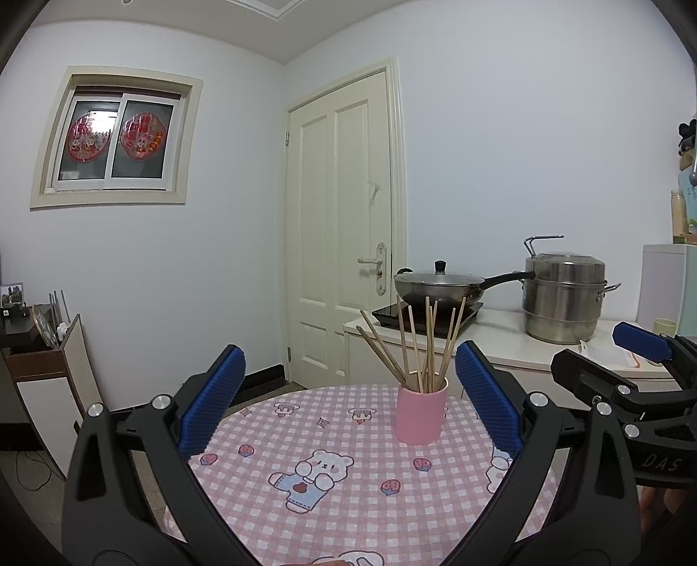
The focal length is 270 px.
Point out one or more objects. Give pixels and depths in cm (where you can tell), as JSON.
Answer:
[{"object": "pink cup", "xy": [421, 414], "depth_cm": 35.5}, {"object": "pink checked cloth", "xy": [348, 492], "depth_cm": 26.6}, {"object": "shelf", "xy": [39, 348]}, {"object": "door", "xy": [344, 227], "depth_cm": 144.5}]

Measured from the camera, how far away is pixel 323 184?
1.522 metres

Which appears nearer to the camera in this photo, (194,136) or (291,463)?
(291,463)

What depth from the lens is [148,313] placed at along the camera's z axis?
1176mm

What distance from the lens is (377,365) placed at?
75.3cm

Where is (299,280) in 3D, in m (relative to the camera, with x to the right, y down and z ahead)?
(-0.334, 0.069, 1.711)

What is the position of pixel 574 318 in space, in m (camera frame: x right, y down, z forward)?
(0.586, 0.128, 0.518)

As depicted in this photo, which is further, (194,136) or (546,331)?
(194,136)

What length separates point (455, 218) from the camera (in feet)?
3.465

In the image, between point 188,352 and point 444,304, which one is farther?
point 188,352

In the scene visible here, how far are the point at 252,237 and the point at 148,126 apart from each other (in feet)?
3.432

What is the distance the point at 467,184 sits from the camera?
1.007 meters

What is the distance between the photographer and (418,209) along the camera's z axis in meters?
1.159

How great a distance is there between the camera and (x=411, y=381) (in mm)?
419

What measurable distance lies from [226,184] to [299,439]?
1.554 meters

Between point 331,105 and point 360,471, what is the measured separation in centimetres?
173.2

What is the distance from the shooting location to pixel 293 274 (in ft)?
5.740

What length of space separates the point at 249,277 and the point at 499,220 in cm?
147.9
